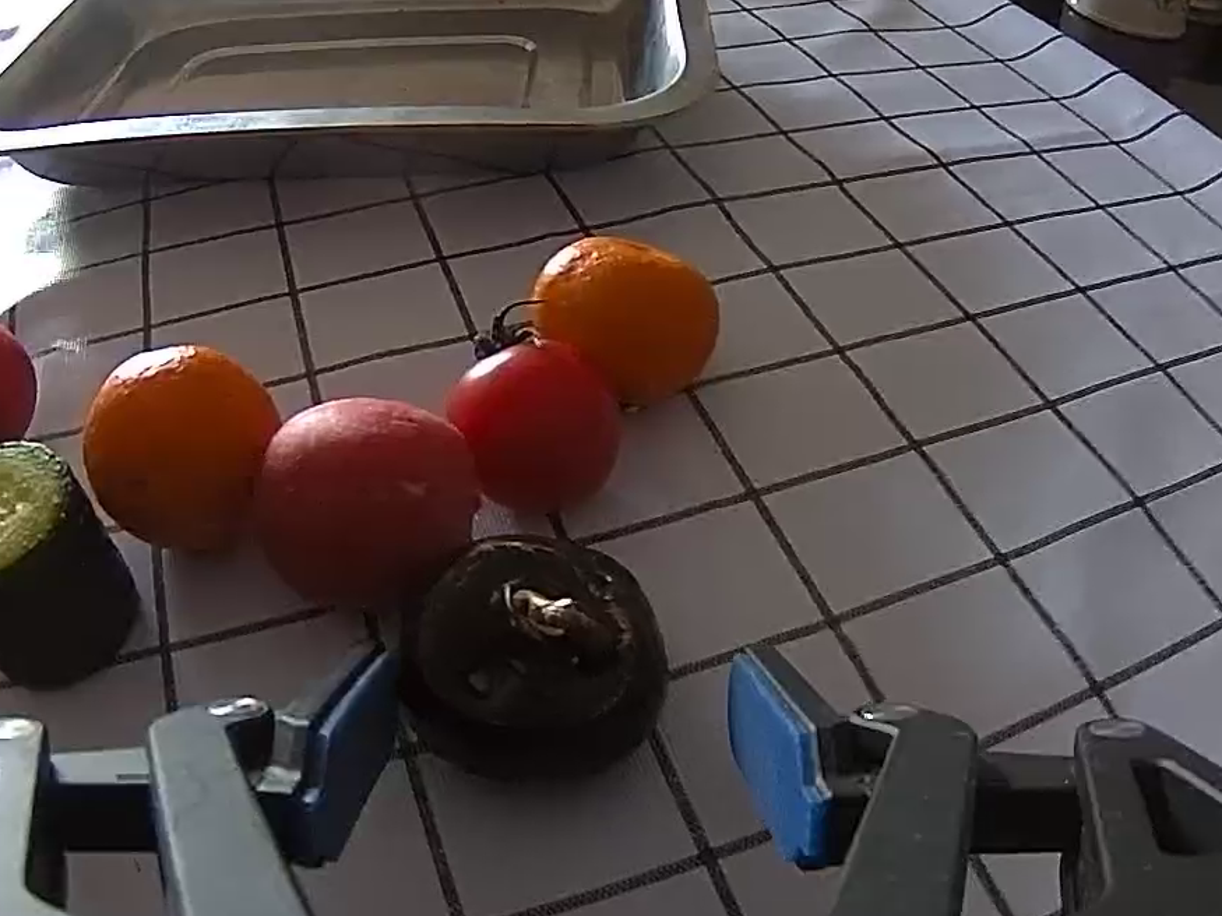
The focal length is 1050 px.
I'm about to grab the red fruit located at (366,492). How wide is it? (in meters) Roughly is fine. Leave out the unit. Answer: 0.04
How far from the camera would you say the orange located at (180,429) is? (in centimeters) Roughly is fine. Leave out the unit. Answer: 18
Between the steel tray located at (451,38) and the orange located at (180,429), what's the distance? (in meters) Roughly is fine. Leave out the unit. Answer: 0.25
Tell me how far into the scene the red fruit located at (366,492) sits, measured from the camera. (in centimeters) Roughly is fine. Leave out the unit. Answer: 17
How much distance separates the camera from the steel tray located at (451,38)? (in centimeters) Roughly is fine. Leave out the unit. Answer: 38
